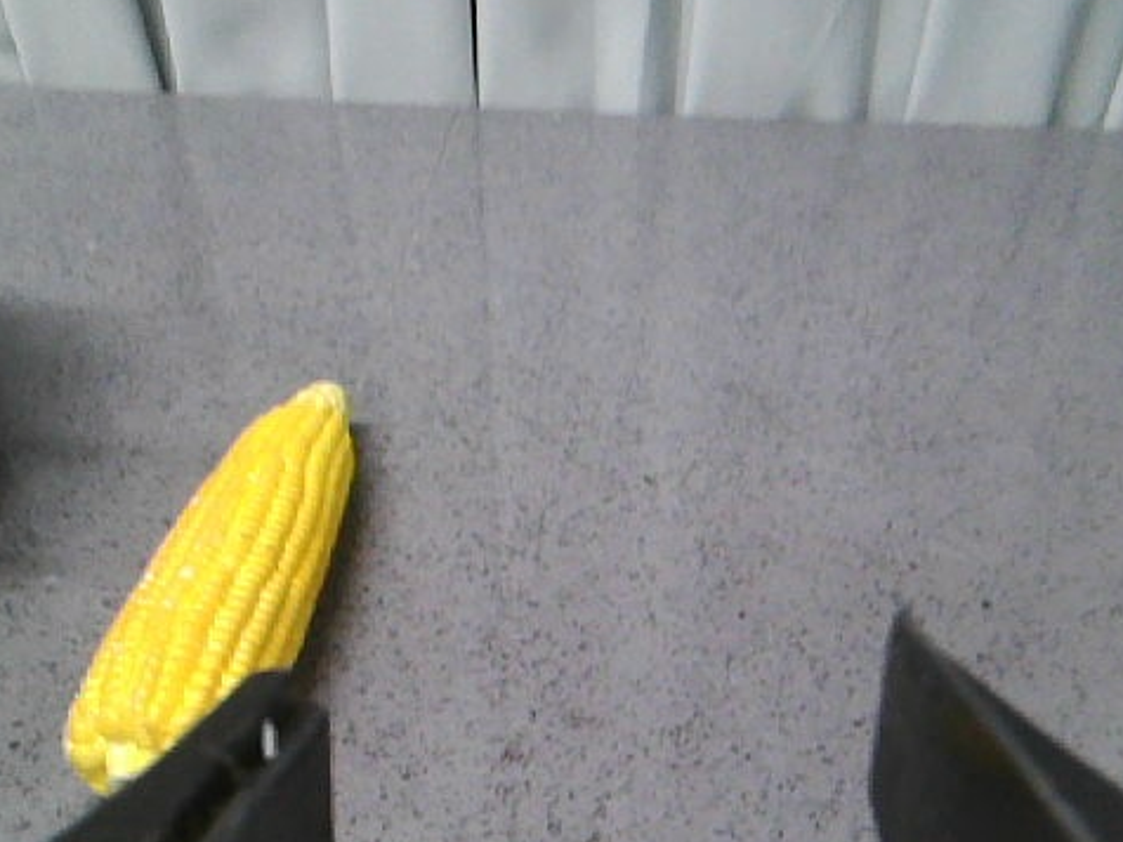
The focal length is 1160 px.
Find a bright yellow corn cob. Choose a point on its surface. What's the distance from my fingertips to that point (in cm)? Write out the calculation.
Where the fingertips would meet: at (602, 744), depth ≈ 11.7 cm
Bright yellow corn cob: at (215, 612), depth ≈ 32.5 cm
Ahead = object depth - fingertip depth = 32.5 - 11.7 = 20.8 cm
Right of the fingertips ≈ -10.3 cm
Down from the fingertips ≈ 2.0 cm
Total distance = sqrt(ahead^2 + right^2 + down^2) = sqrt(20.8^2 + (-10.3)^2 + 2.0^2) = 23.3 cm
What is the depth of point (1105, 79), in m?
0.708
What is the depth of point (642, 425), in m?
0.471
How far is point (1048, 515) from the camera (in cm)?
43.2
